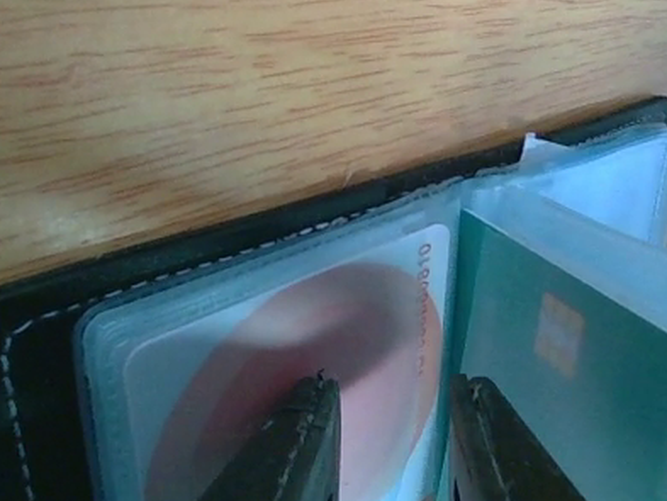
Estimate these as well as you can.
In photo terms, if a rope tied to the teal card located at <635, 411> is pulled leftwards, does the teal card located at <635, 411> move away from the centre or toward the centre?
toward the centre
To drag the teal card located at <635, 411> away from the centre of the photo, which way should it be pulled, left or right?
right
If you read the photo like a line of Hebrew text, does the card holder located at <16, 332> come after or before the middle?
after
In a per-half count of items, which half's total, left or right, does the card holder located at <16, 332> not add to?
right
